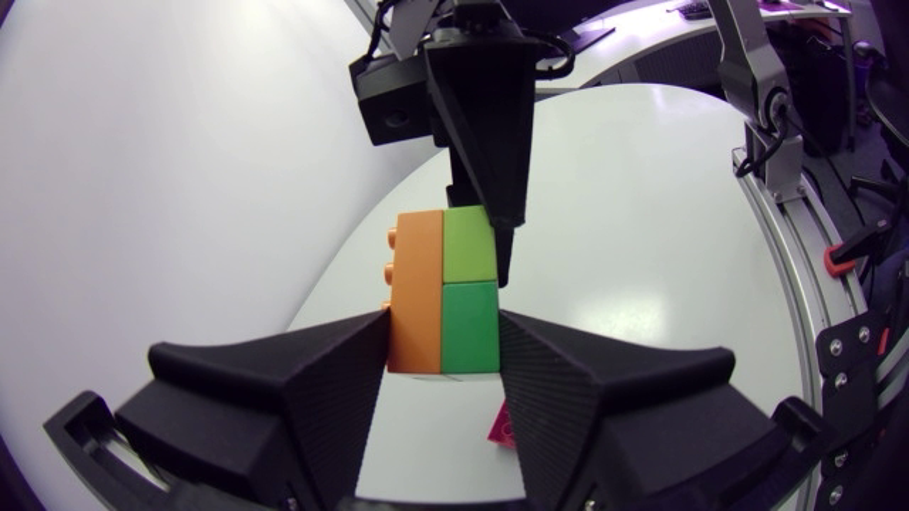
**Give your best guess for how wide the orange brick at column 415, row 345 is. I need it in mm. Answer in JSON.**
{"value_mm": 17}

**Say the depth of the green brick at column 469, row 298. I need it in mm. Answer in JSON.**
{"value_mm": 104}

